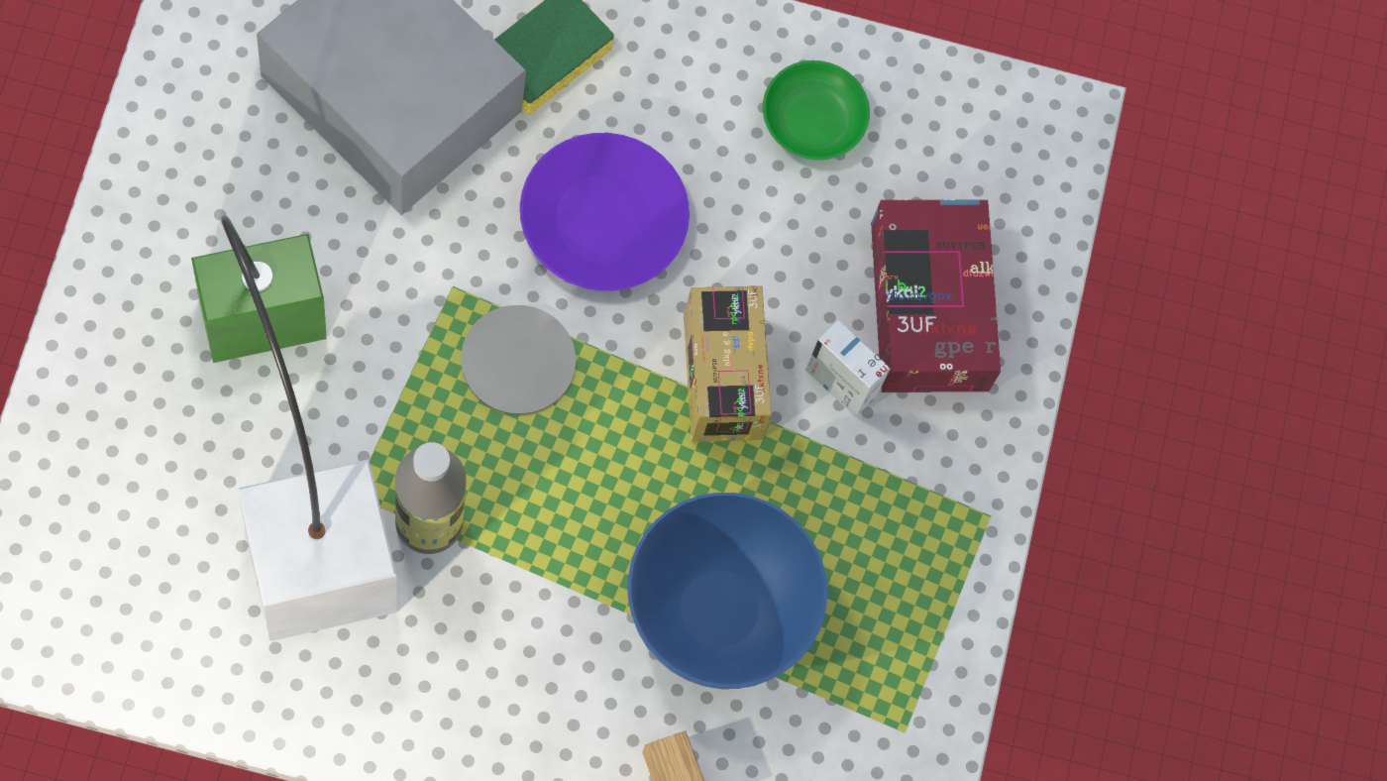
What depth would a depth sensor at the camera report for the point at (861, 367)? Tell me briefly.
The depth is 8.5 ft.
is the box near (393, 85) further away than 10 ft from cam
No
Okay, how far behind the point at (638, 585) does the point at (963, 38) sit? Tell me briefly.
The gap is 3.8 ft.
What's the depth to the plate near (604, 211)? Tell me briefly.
Somewhere near 8.9 ft.
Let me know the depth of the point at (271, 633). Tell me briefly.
About 8.3 ft from the camera.
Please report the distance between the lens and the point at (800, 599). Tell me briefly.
About 8.5 ft.
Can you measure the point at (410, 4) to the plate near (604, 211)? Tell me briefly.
Straight line: 0.9 ft.
